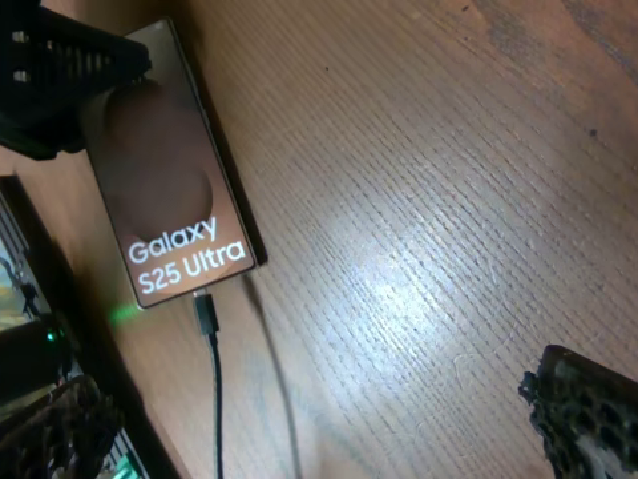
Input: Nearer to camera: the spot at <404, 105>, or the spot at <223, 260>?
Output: The spot at <404, 105>.
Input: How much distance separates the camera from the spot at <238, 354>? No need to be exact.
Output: 27 centimeters.
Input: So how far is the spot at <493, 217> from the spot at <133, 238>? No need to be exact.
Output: 21 centimeters.
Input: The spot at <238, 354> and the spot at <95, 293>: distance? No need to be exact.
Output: 19 centimeters.
